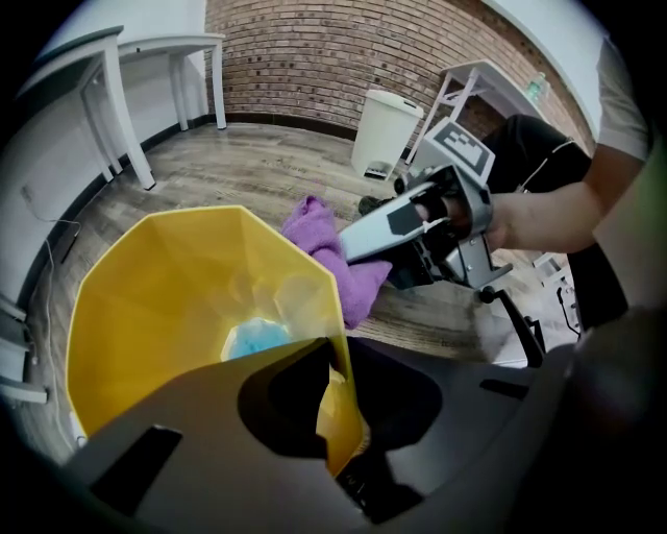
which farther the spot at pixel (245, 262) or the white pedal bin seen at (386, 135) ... the white pedal bin seen at (386, 135)
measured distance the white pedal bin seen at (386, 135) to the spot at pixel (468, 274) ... 72.6 cm
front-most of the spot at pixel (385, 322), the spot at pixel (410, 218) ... the spot at pixel (410, 218)
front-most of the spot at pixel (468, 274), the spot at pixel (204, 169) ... the spot at pixel (468, 274)
